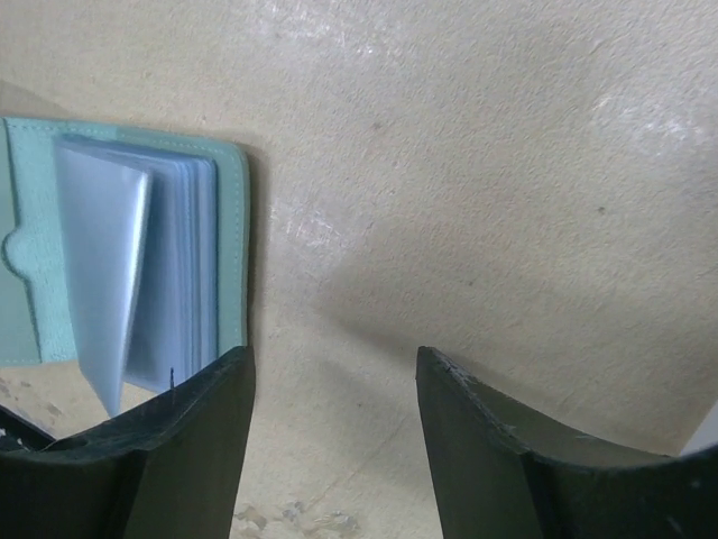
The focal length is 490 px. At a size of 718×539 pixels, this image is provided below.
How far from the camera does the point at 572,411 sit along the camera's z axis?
0.514 ft

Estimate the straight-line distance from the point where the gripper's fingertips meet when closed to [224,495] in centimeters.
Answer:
5.1

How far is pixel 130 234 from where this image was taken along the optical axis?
0.149m

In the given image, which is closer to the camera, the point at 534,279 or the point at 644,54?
the point at 644,54

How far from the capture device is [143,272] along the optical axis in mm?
165

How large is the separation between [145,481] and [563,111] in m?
0.130

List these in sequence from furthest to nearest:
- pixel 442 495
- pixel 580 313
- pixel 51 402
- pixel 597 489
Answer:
pixel 51 402, pixel 580 313, pixel 442 495, pixel 597 489

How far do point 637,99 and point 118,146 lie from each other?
0.156m

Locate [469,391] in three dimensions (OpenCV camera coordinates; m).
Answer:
(0.023, 0.026, 0.103)

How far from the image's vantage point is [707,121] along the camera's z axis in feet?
0.408

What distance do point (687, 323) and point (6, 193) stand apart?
23.3cm

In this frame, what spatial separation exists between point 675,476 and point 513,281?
0.112m

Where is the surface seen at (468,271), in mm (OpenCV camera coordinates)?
(34, 1, 154)

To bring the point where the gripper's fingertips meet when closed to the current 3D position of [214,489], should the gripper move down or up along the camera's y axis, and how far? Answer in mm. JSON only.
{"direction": "down", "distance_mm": 18}

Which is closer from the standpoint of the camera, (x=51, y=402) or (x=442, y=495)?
(x=442, y=495)

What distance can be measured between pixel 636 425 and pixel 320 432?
0.109 meters

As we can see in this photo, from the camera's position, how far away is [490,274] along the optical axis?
0.497ft

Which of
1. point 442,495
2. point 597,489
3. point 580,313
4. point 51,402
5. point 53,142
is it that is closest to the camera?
point 597,489

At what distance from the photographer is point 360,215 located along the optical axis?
15.9 centimetres

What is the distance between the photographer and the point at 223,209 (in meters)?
0.160

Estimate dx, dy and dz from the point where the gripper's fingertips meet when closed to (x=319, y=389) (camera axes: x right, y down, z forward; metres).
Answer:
(-0.007, 0.017, 0.036)

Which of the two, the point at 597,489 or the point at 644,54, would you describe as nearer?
the point at 597,489

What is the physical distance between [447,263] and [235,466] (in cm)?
8.5

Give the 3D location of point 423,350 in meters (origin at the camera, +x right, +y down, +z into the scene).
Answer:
(0.019, 0.024, 0.144)

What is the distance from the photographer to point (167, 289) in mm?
165

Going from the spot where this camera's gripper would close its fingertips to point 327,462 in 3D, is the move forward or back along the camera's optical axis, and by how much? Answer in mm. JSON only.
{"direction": "forward", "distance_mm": 46}

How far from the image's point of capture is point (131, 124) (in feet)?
0.572
